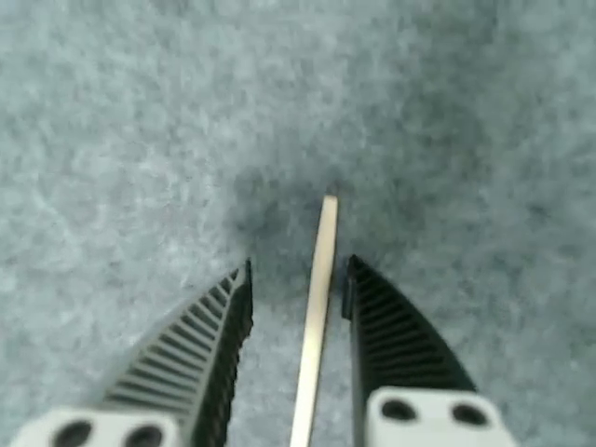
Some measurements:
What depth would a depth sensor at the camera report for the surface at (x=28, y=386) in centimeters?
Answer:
14.1cm
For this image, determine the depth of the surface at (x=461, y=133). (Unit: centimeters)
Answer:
11.6cm
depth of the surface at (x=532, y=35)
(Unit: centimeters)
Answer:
11.0cm
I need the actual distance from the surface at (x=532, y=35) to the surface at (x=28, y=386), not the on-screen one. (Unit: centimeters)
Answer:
18.6cm
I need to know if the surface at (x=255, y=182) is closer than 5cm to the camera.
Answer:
no
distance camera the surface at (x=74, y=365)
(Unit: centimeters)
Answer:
13.9cm
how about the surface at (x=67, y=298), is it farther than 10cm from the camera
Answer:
yes
